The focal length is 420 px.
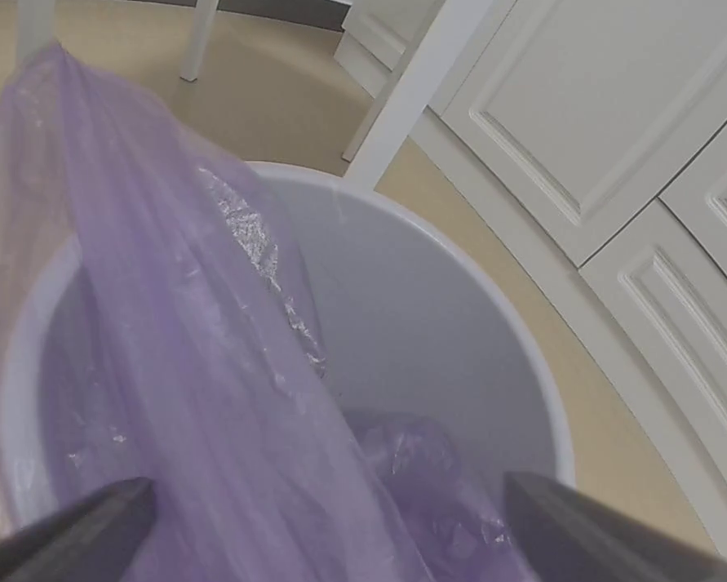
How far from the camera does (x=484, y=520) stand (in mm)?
155

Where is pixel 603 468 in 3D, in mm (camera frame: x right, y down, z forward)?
(350, 256, 550)

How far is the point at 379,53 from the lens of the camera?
887 mm

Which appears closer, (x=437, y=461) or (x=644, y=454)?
(x=437, y=461)

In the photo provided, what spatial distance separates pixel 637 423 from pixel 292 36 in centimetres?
117.0

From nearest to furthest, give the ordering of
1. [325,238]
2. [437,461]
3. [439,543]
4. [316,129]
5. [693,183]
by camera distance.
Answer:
[439,543] < [437,461] < [325,238] < [693,183] < [316,129]

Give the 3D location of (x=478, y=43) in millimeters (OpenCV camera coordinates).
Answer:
(225, -460, 712)

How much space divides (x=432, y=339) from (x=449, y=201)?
606 mm

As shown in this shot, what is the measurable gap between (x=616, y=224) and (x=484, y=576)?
63.8 cm

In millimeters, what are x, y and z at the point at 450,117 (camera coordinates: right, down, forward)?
(179, -342, 800)

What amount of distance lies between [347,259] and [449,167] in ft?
2.197

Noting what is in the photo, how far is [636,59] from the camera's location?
1.736 feet

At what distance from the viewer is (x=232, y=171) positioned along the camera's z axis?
18.0 cm

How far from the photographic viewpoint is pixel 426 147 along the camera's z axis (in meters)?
0.871

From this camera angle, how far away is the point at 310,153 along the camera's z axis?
0.679m

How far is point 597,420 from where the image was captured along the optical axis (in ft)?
1.998

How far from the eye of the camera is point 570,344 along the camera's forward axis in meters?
0.697

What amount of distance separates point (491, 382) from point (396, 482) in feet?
0.242

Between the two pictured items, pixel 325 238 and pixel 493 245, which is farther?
pixel 493 245

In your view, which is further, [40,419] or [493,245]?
[493,245]

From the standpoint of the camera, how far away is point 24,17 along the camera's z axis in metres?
0.251

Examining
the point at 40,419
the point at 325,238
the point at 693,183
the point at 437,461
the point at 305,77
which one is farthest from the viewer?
the point at 305,77

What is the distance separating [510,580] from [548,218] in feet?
2.216
